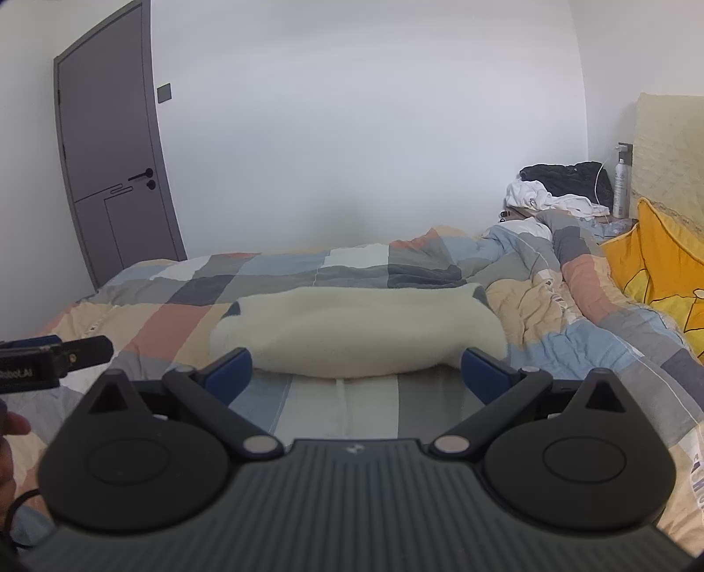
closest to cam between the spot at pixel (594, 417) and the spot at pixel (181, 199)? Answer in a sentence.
In the comparison between the spot at pixel (594, 417) and the spot at pixel (181, 199), the closer to the camera is the spot at pixel (594, 417).
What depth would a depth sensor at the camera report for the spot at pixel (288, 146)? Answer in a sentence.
The distance between the lens and the spot at pixel (288, 146) is 4.4 ft.
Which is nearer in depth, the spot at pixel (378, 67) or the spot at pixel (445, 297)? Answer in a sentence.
Checking the spot at pixel (378, 67) against the spot at pixel (445, 297), the one with less depth is the spot at pixel (445, 297).
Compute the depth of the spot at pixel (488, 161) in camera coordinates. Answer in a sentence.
Relative to the camera, the spot at pixel (488, 161) sits at a depth of 4.1 ft.
